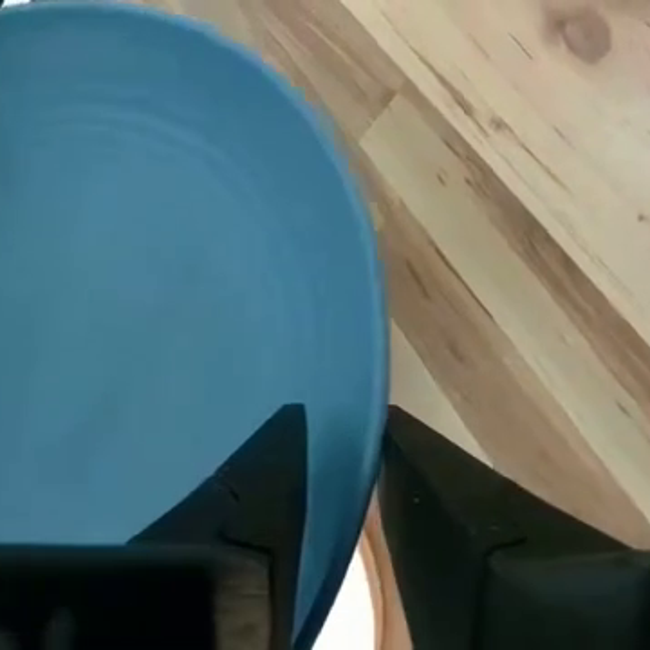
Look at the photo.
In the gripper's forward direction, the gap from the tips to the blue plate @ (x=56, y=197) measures 0.067 m.
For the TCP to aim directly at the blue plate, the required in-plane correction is 0.076 m left and 0.035 m up.
